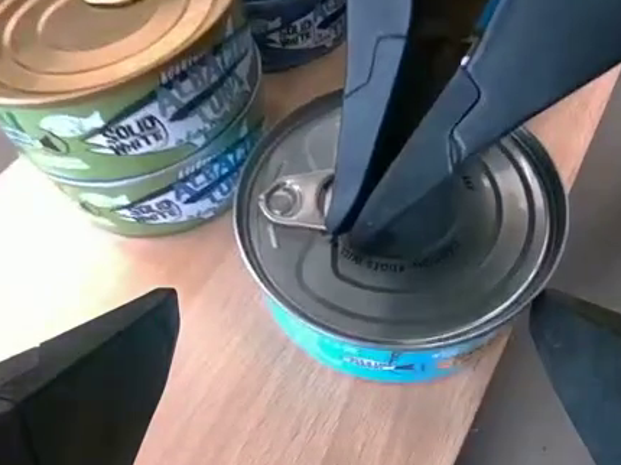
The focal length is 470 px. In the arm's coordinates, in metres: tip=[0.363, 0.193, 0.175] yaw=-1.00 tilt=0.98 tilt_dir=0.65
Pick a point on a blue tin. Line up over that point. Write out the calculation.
Blue tin: pixel (405, 273)
Going straight down, the gripper lands at: (358, 309)
Offset right in the image ≈ 0.011 m
Offset up in the image ≈ 0.008 m
Image right, in the arm's axes = (cos(yaw), sin(yaw)) = (cos(-1.00), sin(-1.00)) = (0.540, -0.841)
Image up, in the arm's axes = (-sin(yaw), cos(yaw)) = (0.841, 0.540)
Move = offset right × image right + offset up × image up = 0.011 × (0.540, -0.841) + 0.008 × (0.841, 0.540) = (0.013, -0.005) m
Target = tip + move = (0.363, 0.193) + (0.013, -0.005) = (0.376, 0.188) m
Distance to move = √(0.013² + (-0.005)²) = 0.014 m
Lined up already (within 0.02 m)? 0.014 < 0.02, so yes
